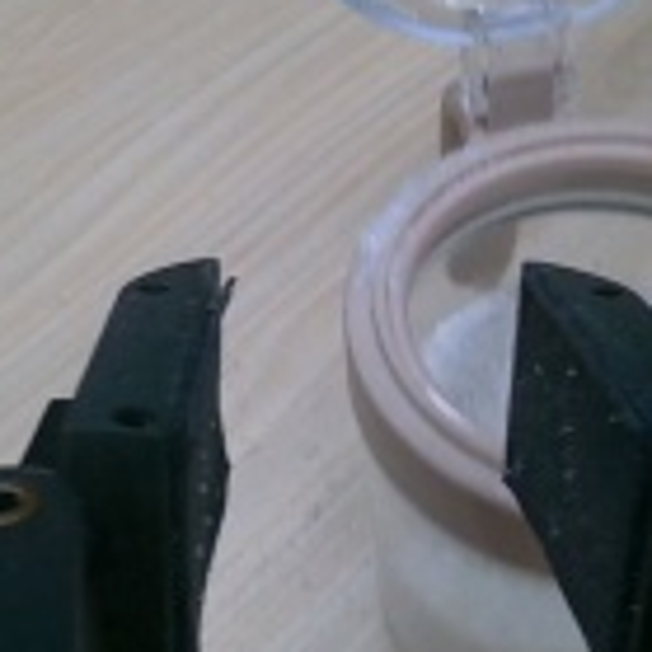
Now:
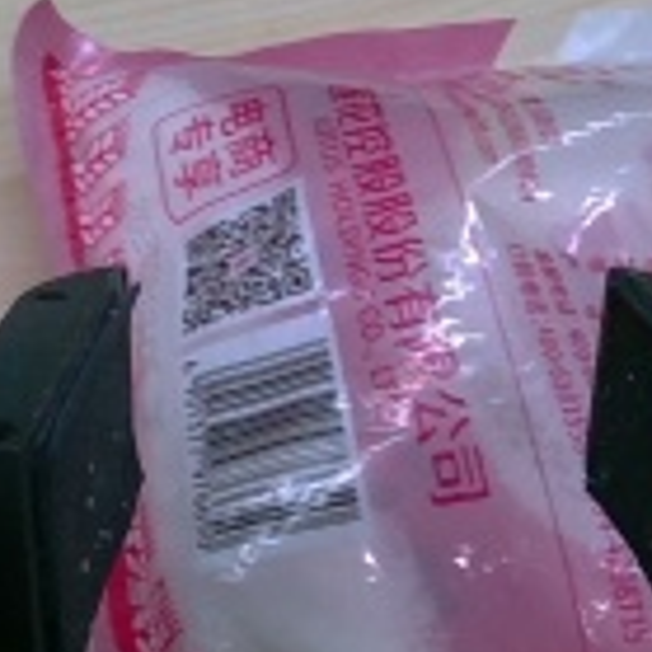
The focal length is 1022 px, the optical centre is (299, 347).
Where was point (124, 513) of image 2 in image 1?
on the gripper
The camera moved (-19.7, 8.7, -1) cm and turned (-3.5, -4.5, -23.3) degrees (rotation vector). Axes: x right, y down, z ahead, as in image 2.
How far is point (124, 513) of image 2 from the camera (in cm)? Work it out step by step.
Same point in image 1: it moves with the camera, so can't triangulate
Depth ≈ 9.9 cm
